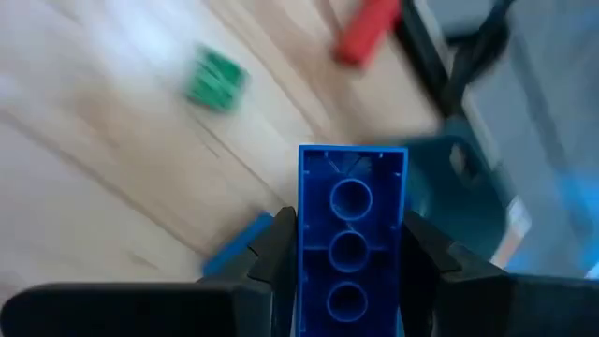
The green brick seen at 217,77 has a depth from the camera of 188mm.
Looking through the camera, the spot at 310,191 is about 88mm away.
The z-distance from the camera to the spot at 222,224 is 231mm.
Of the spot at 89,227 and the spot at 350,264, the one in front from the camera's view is the spot at 350,264.
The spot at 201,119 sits 209mm from the camera.
